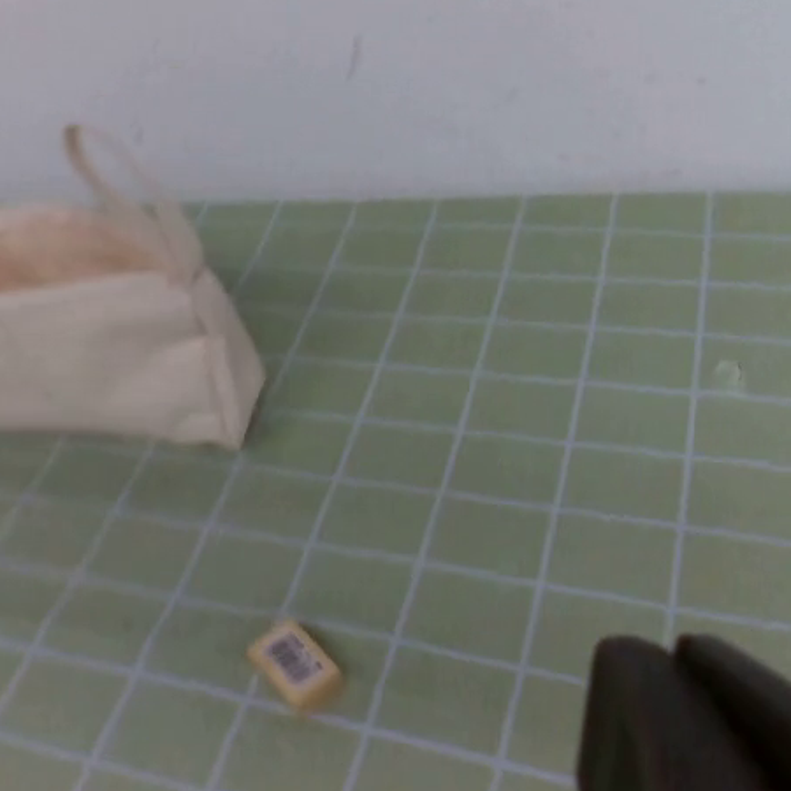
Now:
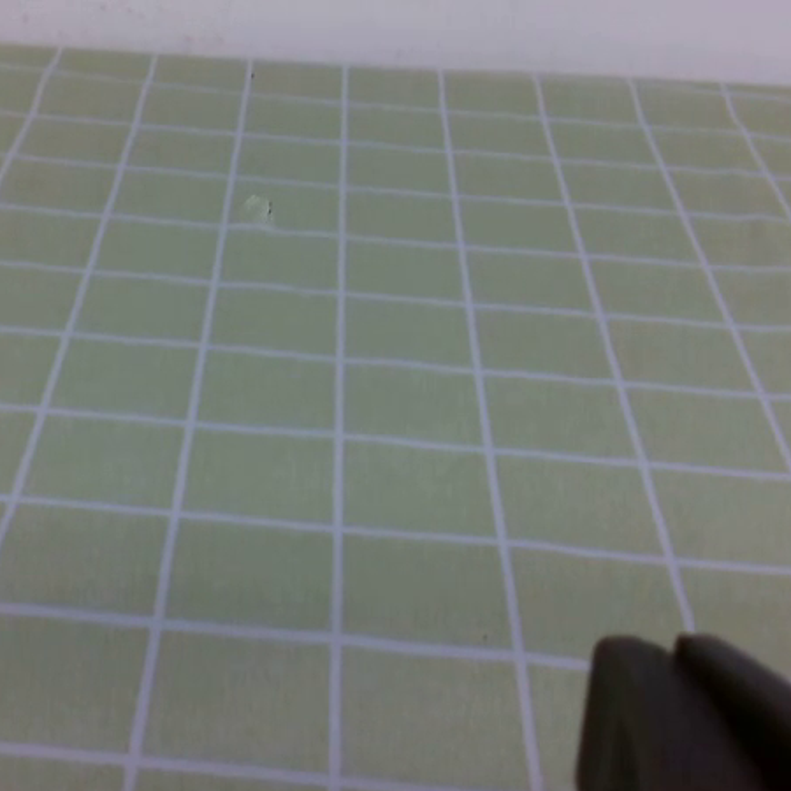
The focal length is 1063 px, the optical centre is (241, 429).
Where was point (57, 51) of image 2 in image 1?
[522, 202]
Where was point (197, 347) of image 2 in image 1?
[675, 527]
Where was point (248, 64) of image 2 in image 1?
[708, 198]
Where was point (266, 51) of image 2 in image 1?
[726, 184]
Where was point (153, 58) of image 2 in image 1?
[613, 200]
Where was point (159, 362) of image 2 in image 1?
[641, 539]
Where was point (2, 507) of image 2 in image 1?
[518, 675]
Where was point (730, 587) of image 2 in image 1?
out of view
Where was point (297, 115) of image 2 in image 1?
[762, 259]
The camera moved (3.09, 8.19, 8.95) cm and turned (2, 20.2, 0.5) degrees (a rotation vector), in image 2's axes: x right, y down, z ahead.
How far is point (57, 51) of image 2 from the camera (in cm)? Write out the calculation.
In image 1: (522, 202)
Lens distortion: small
Corrected for the turn = (522, 202) rotated by (-2, -20.2, -0.5) degrees = (138, 246)
Shift in y = 246 - 51 = 195 px
Pixels from centre = 246 - 429 = -183 px
Depth = (focal length * move down - pixels from centre * move ahead) / shift = (1063 * 8.19 - (-183) * 8.95) / 195 = (8705.97 - (-1637.85)) / 195 = 10343.82 / 195 = 53.0 cm
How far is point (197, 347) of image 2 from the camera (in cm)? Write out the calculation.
In image 1: (675, 527)
Lens distortion: small
Corrected for the turn = (675, 527) rotated by (-2, -20.2, -0.5) degrees = (280, 554)
Shift in y = 554 - 347 = 207 px
Pixels from centre = 554 - 429 = 125 px
Depth = (focal length * move down - pixels from centre * move ahead) / shift = (1063 * 8.19 - 125 * 8.95) / 207 = (8705.97 - 1118.75) / 207 = 7587.22 / 207 = 36.7 cm
